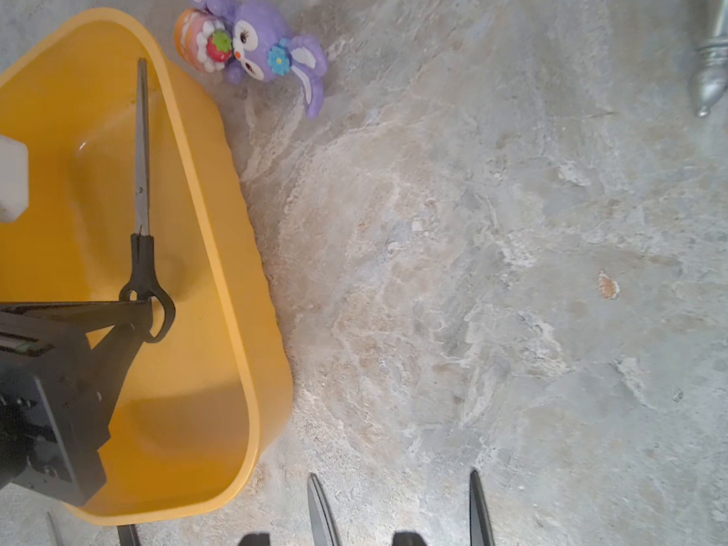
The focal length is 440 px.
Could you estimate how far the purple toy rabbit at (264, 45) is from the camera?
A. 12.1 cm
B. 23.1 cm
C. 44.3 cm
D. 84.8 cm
B.
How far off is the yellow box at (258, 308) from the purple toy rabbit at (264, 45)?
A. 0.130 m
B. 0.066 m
A.
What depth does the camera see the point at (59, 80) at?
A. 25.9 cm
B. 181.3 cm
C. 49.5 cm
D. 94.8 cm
A.
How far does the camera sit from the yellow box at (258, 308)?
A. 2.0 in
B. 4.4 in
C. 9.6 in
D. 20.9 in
C.
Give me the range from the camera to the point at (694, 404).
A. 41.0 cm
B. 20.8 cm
B.
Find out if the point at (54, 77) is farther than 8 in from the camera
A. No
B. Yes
B.
